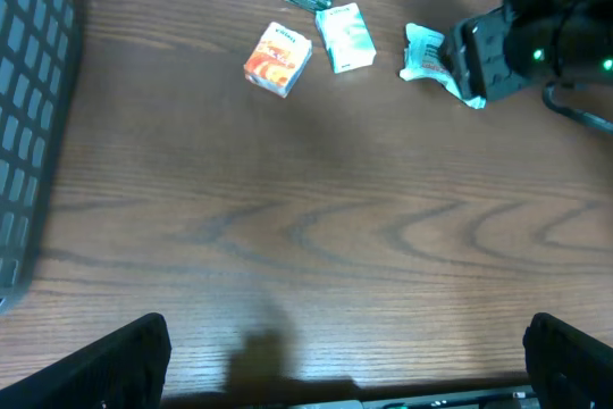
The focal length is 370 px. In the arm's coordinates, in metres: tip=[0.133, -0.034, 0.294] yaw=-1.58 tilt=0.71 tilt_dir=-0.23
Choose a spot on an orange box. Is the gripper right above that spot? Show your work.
Orange box: at (276, 63)
Going straight down, the gripper lands at: (284, 304)
Offset right in the image ≈ -0.023 m
Offset up in the image ≈ 0.263 m
Image right, in the arm's axes = (cos(yaw), sin(yaw)) = (cos(-1.58), sin(-1.58)) = (-0.009, -1.000)
Image up, in the arm's axes = (-sin(yaw), cos(yaw)) = (1.000, -0.009)
Move = offset right × image right + offset up × image up = -0.023 × (-0.009, -1.000) + 0.263 × (1.000, -0.009) = (0.263, 0.021) m
New position = tip + move = (0.133, -0.034) + (0.263, 0.021) = (0.396, -0.013) m
Distance to move = √(0.263² + 0.021²) = 0.264 m
Lined up (within 0.02 m)? 0.264 ≥ 0.02, so no
